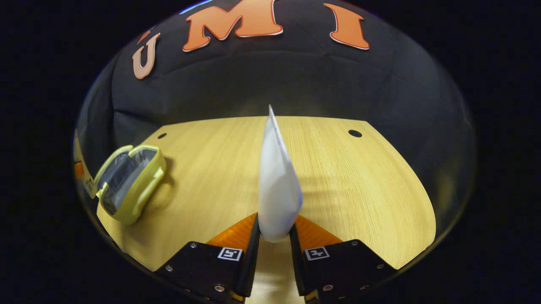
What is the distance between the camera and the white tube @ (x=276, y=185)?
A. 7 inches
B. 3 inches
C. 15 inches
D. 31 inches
B

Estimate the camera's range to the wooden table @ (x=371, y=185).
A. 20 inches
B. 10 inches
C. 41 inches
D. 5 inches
B

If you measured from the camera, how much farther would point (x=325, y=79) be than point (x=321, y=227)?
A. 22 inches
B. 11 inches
B

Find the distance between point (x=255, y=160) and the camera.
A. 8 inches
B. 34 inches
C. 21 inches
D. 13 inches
D

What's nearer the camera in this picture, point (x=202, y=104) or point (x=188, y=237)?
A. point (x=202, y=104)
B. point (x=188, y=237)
B

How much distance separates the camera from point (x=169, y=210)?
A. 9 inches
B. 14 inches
A

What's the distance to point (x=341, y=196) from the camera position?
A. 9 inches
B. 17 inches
A

